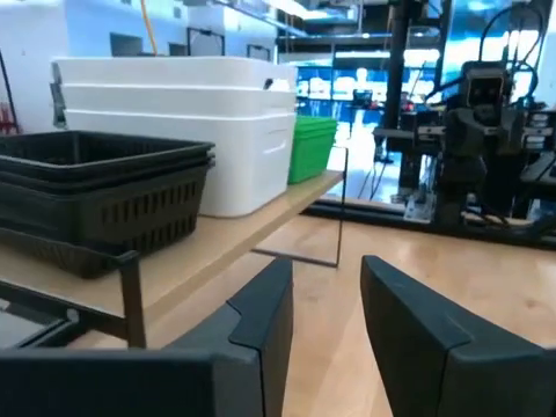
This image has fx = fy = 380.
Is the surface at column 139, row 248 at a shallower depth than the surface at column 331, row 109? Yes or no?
yes
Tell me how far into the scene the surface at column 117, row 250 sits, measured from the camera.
about 6.8 inches
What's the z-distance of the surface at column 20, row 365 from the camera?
about 1.4 inches
